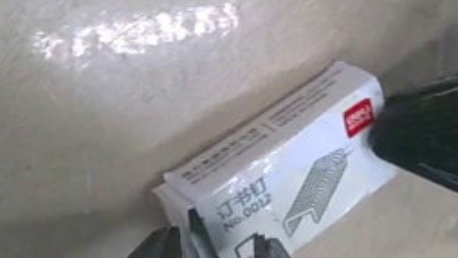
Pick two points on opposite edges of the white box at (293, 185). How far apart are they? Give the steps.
Real size ≈ 3.2 cm
Edge pixels: (252, 122), (322, 229)
Size in pixels = √((322 − 252)² + (229 − 122)²) = 128 px
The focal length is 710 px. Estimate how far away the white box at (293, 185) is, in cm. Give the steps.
Depth = focal length × real size ÷ size in pixels = 710 × 3.2 ÷ 128 = 17.8 cm
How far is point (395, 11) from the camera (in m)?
0.185
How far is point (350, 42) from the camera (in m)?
0.180
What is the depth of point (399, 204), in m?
0.211
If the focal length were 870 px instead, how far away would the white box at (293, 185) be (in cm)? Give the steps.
Depth = focal length × real size ÷ size in pixels = 870 × 3.2 ÷ 128 = 21.8 cm
